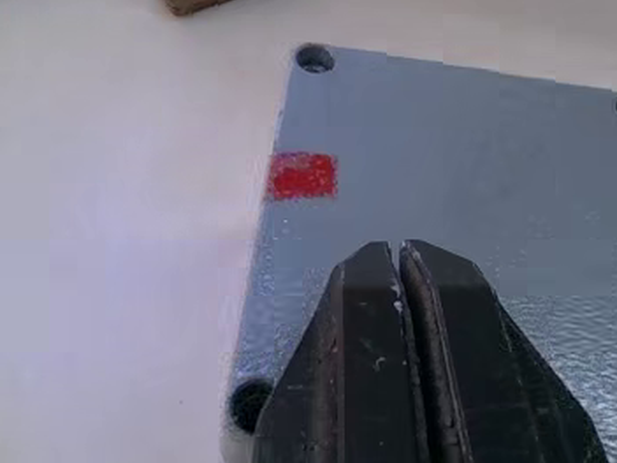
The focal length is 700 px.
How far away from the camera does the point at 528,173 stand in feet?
0.393

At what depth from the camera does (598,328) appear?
10.5 centimetres

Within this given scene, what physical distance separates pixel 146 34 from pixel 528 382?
0.173 meters

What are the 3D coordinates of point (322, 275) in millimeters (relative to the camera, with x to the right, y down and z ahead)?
(2, 6, 104)

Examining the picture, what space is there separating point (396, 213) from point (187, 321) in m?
0.068

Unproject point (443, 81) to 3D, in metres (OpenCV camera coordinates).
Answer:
(0.026, -0.028, 0.130)

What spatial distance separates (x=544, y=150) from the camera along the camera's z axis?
123 mm

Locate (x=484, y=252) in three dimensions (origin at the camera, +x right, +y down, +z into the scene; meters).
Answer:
(0.028, 0.003, 0.110)

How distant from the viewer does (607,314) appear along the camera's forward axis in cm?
10.7

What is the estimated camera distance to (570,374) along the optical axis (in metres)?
0.100

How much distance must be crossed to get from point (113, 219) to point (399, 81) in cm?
8.3

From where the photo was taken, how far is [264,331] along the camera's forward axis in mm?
97

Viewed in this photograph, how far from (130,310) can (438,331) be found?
0.331 feet

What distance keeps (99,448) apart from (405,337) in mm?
91

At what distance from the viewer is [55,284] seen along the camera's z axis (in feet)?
0.530

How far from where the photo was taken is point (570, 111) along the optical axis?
12.9cm

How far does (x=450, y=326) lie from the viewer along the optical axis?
7.5 cm
